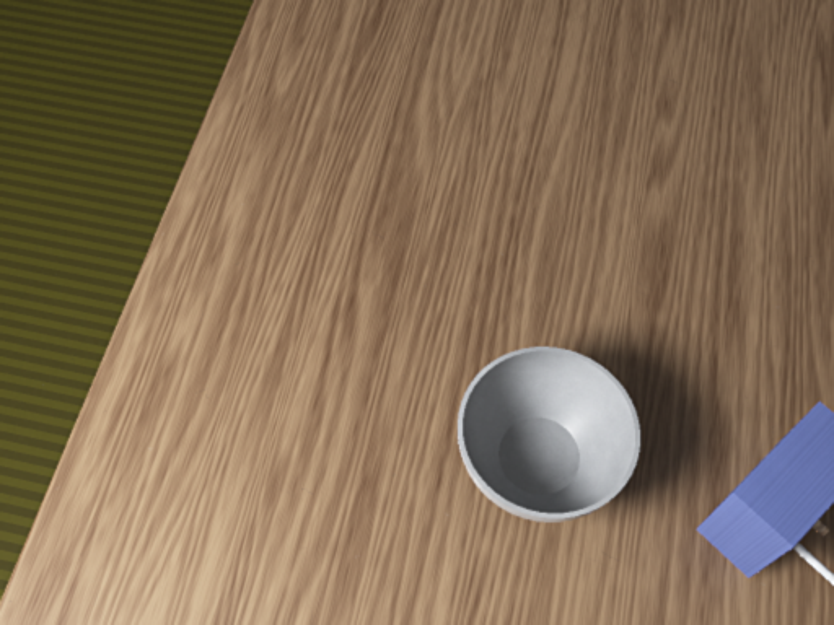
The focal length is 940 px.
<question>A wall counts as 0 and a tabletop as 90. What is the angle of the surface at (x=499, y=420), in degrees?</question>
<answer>46</answer>
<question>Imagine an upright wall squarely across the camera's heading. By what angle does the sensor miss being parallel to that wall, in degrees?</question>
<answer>62</answer>
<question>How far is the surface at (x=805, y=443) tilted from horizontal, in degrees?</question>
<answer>0</answer>
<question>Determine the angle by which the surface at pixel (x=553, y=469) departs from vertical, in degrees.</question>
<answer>90</answer>
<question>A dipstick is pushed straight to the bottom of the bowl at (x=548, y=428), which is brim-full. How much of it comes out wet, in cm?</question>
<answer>5</answer>
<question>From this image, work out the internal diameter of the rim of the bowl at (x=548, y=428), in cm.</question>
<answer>10</answer>
